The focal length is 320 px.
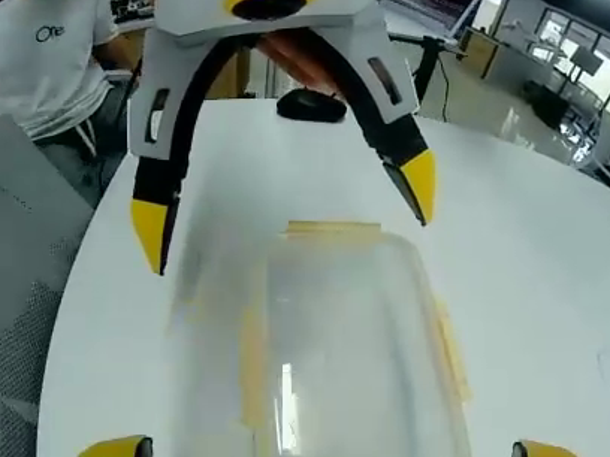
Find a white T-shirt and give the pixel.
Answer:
(41,44)

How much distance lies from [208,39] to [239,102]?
0.39 metres

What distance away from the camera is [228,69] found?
5.273 ft

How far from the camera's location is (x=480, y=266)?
29.5 cm

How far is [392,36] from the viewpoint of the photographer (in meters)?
0.44

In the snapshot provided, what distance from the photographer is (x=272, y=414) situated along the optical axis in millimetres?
181

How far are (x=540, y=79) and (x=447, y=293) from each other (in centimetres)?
514.1

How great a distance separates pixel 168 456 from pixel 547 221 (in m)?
0.54

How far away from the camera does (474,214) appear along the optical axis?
0.35 m

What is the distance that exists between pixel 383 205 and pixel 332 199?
5.6 cm

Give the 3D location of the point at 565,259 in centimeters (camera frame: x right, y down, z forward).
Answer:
(36.4, 2.3, 33.0)

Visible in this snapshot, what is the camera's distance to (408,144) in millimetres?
152

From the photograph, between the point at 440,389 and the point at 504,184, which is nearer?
the point at 440,389

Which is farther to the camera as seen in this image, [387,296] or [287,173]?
[287,173]

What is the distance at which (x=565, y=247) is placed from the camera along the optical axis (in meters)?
0.35

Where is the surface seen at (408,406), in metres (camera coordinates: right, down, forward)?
(0.075, 0.126, 0.190)

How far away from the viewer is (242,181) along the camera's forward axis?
340 millimetres
